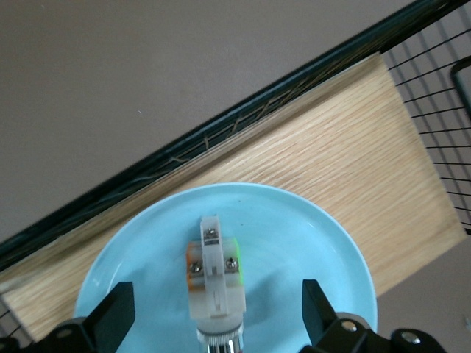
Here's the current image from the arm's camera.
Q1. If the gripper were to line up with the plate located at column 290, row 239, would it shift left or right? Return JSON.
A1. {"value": "right"}

